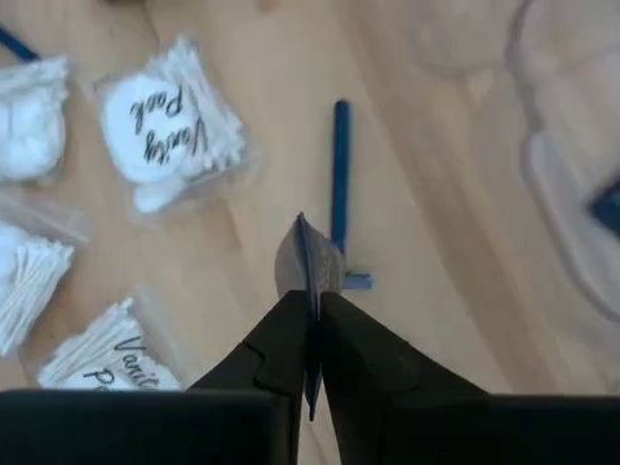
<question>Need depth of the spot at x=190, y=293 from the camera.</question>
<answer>about 27.0cm</answer>
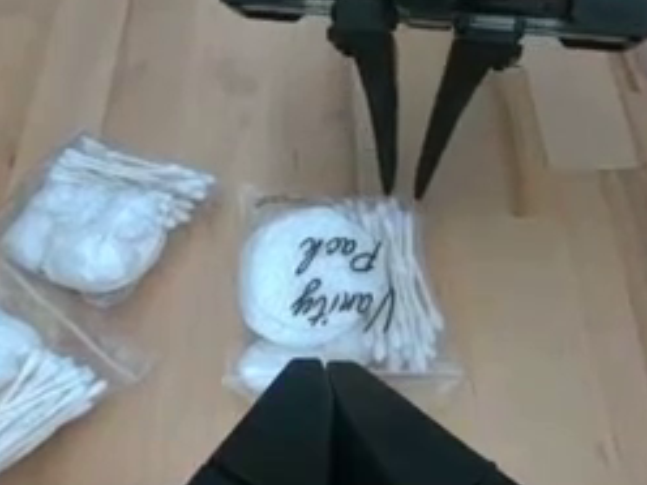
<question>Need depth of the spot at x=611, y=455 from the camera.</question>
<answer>about 32.9cm</answer>
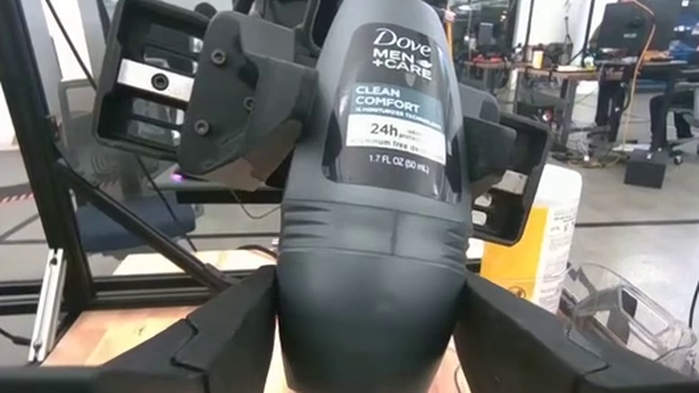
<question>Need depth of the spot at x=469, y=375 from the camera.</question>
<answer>about 9.4cm</answer>
